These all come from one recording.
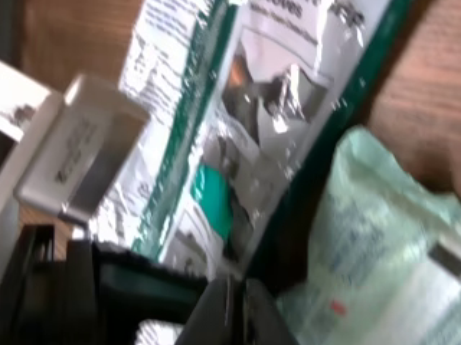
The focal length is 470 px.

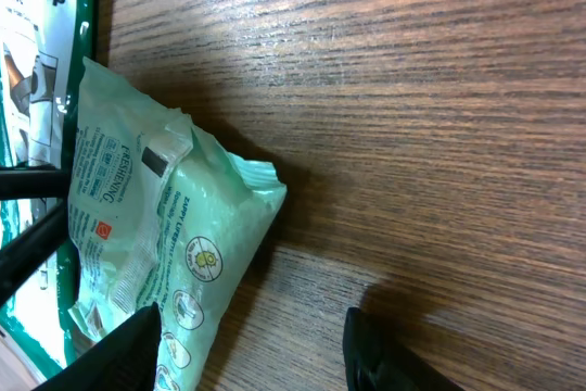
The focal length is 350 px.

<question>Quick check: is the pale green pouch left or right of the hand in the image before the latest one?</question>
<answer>right</answer>
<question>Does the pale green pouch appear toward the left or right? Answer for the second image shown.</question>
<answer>left</answer>
